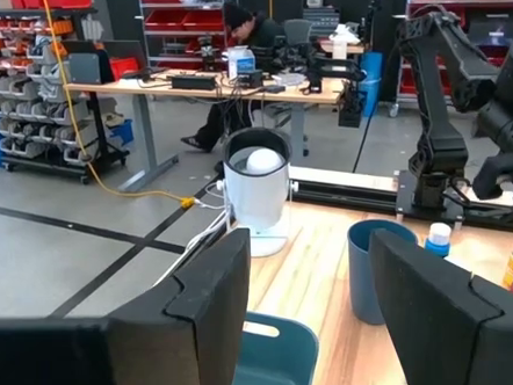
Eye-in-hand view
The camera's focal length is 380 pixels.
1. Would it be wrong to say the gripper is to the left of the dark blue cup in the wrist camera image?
no
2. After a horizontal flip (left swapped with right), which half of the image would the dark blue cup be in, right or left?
left
